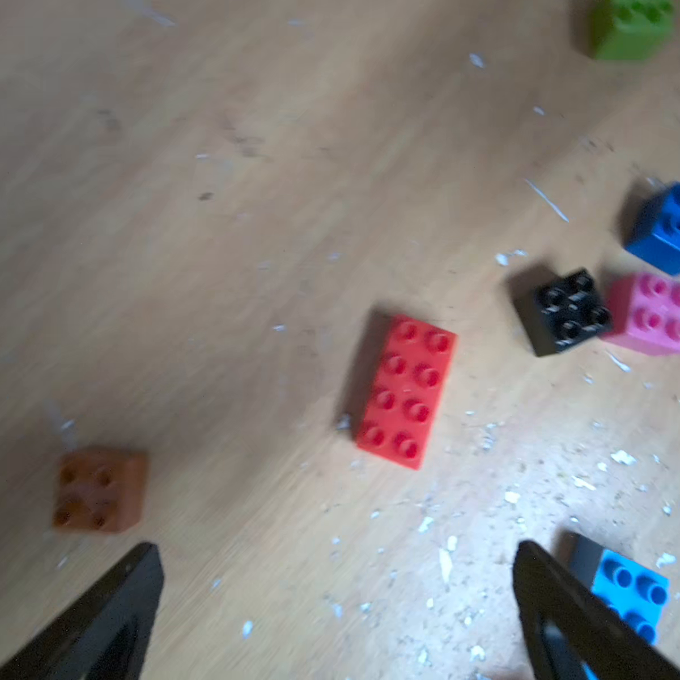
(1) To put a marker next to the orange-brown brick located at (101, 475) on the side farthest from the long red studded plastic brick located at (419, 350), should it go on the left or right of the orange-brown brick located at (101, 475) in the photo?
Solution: left
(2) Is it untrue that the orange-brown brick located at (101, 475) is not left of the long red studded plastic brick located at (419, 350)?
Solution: yes
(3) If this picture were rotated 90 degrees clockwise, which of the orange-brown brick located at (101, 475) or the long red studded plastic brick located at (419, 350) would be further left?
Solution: the orange-brown brick
